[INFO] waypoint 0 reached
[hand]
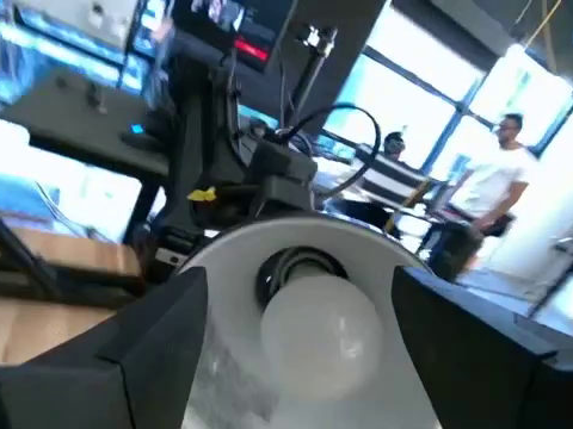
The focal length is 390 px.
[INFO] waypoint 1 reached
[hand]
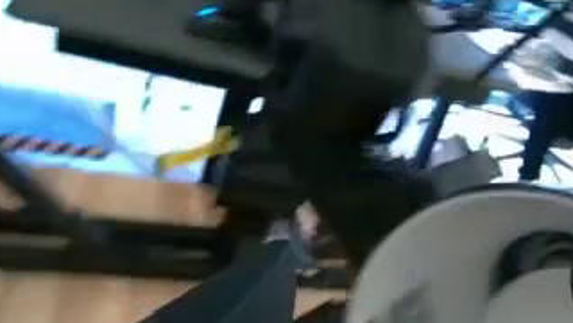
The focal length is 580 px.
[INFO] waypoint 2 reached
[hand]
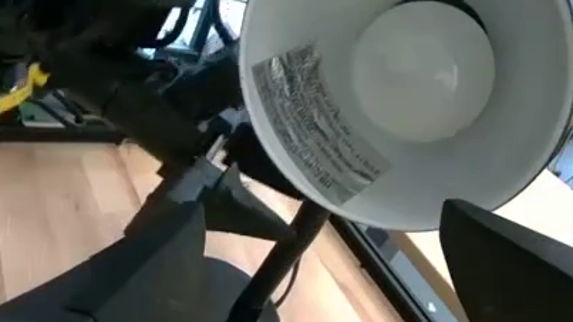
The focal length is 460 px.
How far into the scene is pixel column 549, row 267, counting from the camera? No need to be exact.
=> 7 centimetres or so.
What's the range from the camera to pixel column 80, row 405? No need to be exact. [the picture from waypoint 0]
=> Around 5 centimetres.
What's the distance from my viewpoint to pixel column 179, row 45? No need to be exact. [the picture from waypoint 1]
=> 86 centimetres.
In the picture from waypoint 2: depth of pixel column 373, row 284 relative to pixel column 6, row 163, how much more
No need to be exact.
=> Close to 9 centimetres.
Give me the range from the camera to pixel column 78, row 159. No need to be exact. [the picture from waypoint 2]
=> 48 centimetres.
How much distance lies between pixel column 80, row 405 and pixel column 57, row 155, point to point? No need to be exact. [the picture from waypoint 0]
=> Close to 84 centimetres.
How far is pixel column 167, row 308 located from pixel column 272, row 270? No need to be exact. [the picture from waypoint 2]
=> The distance is about 28 centimetres.
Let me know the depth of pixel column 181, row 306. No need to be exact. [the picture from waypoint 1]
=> It's roughly 8 centimetres from the lens.
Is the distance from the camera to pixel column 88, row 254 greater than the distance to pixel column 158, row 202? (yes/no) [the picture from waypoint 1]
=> No.
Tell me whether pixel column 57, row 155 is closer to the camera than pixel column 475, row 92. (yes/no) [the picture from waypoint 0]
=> Yes.
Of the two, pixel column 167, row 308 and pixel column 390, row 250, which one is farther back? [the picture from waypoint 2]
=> I think pixel column 390, row 250.
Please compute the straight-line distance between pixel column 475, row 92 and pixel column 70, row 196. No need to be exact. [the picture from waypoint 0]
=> It's about 337 centimetres.
